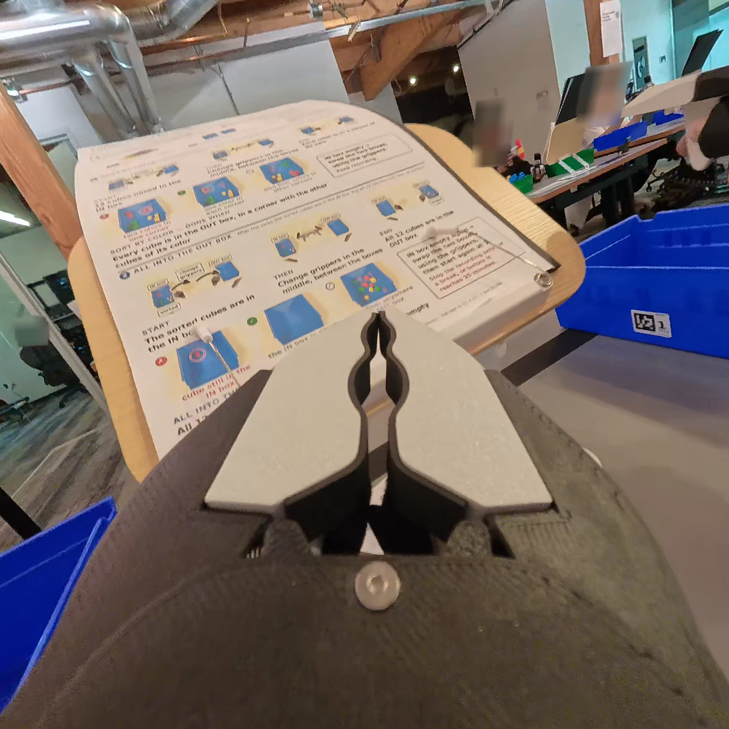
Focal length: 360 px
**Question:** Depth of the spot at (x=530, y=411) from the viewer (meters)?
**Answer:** 0.081 m from the camera.

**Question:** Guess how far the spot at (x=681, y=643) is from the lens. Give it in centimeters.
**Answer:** Looks like 4.8 cm.

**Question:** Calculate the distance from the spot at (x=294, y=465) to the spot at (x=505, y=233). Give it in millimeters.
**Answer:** Roughly 266 mm in a straight line.

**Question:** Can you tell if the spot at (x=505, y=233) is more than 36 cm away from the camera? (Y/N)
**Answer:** N

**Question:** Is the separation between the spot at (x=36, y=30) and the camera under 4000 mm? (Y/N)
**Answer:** Y

